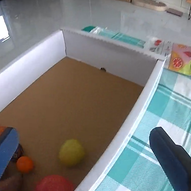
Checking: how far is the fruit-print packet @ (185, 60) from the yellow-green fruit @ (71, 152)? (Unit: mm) Approximately 403 mm.
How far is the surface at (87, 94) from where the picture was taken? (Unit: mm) Approximately 381 mm.
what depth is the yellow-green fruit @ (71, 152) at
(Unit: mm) Approximately 255 mm.
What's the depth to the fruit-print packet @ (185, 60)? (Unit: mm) Approximately 405 mm.
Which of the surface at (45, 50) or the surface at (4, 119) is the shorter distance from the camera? The surface at (4, 119).
